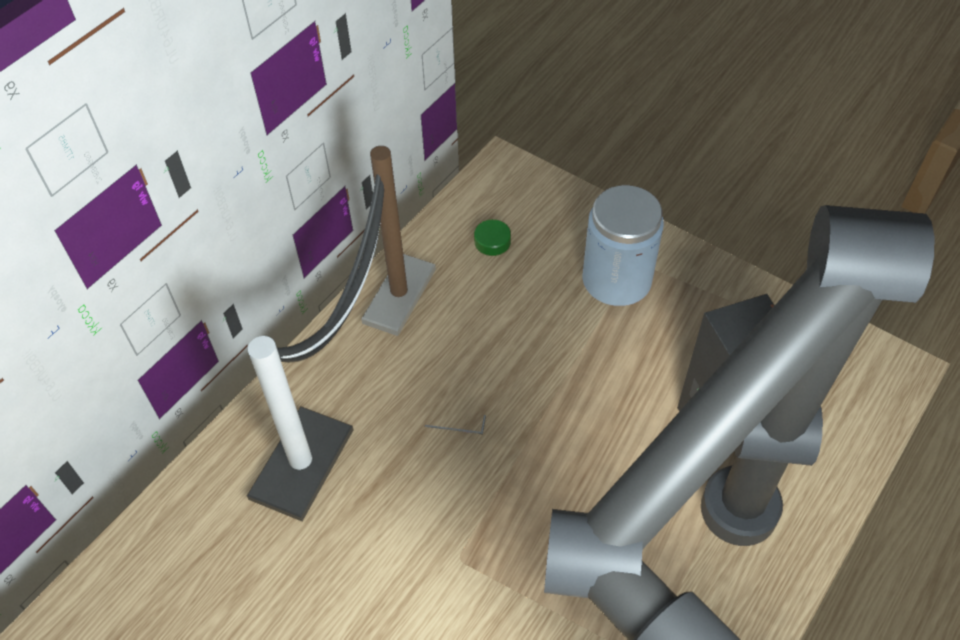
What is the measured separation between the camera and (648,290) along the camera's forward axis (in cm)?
129.3

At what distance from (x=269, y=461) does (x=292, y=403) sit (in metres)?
0.138

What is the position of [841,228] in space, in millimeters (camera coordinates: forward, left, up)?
(699, -250, 63)

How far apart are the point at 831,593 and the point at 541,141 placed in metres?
1.183

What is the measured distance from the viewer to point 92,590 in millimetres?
1087

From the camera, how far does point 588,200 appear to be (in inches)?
55.01

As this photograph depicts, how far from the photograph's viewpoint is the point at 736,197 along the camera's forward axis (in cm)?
225.7

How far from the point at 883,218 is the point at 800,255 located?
4.960 ft

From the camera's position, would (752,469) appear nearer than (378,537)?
Yes

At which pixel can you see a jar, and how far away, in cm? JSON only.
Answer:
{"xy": [622, 245], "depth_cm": 119.3}

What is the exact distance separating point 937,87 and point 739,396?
204.9 cm

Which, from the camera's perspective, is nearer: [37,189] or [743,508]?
[37,189]

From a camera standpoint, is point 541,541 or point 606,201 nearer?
point 541,541

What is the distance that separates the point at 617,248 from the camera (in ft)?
3.921

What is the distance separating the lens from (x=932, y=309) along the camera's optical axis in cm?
207.2

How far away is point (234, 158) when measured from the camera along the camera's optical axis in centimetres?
113.0

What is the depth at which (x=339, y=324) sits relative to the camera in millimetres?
1127

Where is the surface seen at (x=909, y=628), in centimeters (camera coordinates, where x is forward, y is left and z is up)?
(169.6, -72.1, -51.8)
